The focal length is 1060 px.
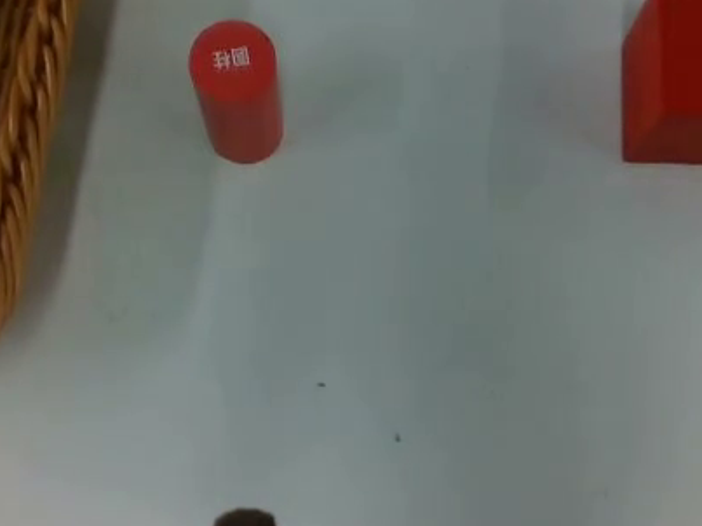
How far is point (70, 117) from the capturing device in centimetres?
41.5

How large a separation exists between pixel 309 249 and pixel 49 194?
0.334ft

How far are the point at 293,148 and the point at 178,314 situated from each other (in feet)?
0.257

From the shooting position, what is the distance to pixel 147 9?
16.85 inches

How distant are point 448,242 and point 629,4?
0.404ft

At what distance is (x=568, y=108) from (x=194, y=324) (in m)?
0.167

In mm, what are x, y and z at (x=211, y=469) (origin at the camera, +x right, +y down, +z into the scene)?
(-50, 74, 376)

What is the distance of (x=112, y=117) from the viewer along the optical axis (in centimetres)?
41.5

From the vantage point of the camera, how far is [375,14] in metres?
0.428

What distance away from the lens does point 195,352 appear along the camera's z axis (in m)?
0.388

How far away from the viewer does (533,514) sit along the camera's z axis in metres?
0.373

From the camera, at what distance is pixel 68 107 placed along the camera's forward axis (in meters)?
0.416

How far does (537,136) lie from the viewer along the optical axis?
414mm

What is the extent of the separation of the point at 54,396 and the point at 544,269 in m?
0.186

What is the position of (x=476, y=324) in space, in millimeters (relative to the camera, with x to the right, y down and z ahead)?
(46, 23, 392)

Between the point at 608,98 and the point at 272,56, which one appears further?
the point at 608,98

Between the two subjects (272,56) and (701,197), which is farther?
(701,197)

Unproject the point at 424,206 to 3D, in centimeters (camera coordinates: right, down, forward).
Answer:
(2.8, -2.2, 40.5)

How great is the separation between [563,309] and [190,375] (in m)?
0.139

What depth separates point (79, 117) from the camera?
0.415 m
